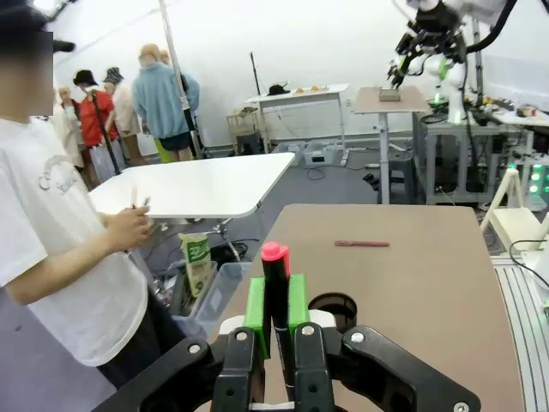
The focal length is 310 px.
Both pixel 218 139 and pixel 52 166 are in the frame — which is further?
pixel 218 139

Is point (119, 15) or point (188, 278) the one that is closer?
point (188, 278)

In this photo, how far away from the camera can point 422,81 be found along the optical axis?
3.393 metres

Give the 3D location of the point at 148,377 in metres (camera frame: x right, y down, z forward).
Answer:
(-0.041, 0.053, 0.086)

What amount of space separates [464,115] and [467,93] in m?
0.869

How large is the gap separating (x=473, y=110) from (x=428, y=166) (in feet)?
2.095

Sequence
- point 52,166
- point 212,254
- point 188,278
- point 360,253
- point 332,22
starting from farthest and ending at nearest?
point 332,22
point 212,254
point 188,278
point 360,253
point 52,166

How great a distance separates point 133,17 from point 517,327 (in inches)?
227.82

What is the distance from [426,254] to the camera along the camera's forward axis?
27.30 inches

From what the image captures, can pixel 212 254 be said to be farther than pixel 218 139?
No

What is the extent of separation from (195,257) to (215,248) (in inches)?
20.45

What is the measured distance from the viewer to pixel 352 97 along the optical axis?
3943mm

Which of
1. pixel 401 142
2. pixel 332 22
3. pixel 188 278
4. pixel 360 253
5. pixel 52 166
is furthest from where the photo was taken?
pixel 401 142

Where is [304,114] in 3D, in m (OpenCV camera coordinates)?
(0.399, -1.402, 4.247)

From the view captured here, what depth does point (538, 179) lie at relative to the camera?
6.771 feet

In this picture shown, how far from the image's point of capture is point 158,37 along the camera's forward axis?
4.197m

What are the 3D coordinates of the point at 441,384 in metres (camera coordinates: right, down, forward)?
(0.049, 0.050, 0.073)

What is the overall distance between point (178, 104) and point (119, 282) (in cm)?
222.9

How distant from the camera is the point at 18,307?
2.156m

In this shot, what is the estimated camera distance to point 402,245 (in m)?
0.742

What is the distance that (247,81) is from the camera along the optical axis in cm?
419.0

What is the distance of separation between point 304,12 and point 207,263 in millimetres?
3417

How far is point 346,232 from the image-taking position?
0.836 metres
